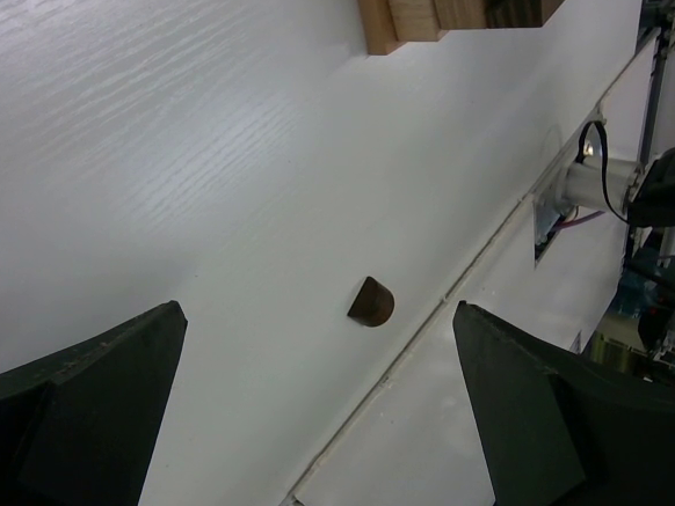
the depth at the spot at pixel x=151, y=188, in centimetres?
In this image, the depth of the spot at pixel x=151, y=188 is roughly 21.0cm.
Is the camera closer to the spot at pixel x=386, y=143 than to the spot at pixel x=187, y=293? True or false?
False
I want the depth gap: how far behind the spot at pixel x=458, y=28 is the spot at pixel x=307, y=409, in centimetres?
The extra depth of the spot at pixel x=307, y=409 over the spot at pixel x=458, y=28 is 10.1cm.
How far off is the spot at pixel x=343, y=221 from whoever took this picture, in centimetres?
In this image, the depth of the spot at pixel x=343, y=221 is roughly 31.4cm.
